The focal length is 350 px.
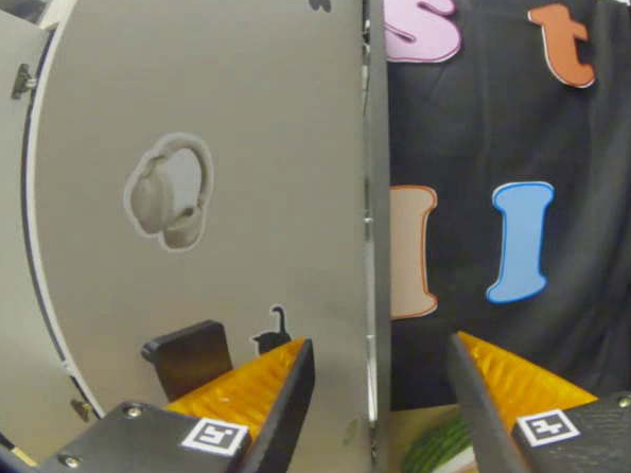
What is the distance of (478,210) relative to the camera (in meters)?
0.680

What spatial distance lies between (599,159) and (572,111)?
16.4 centimetres

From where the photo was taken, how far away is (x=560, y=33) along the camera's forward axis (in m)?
0.559

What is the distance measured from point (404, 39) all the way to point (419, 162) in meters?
0.323

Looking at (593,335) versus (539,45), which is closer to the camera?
(539,45)

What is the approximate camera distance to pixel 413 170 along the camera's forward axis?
0.668 meters

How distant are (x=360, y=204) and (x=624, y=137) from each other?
85.7cm

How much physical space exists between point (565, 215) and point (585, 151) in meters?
0.199

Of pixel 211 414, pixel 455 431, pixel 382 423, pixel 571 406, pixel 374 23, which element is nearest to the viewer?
pixel 571 406

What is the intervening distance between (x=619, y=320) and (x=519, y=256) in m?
0.520

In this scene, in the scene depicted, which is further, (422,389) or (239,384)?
(422,389)

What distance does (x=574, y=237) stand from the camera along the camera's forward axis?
67.6 centimetres

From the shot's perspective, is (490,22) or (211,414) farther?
(490,22)

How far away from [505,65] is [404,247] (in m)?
0.543

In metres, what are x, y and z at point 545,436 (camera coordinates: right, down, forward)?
(0.048, 0.055, 0.052)

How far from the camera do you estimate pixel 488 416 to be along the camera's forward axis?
74 millimetres

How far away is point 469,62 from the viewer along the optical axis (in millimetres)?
609

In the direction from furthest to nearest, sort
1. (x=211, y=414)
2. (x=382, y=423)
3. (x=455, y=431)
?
(x=455, y=431), (x=382, y=423), (x=211, y=414)

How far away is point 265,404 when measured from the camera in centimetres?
9.7

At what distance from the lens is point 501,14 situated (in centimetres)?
57.4

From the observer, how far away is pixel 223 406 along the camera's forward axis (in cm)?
9.4

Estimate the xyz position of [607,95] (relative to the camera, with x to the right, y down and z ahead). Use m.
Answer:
(0.761, -0.407, 0.577)

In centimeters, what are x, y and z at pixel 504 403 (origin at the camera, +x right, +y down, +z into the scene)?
(5.0, 5.7, 7.6)
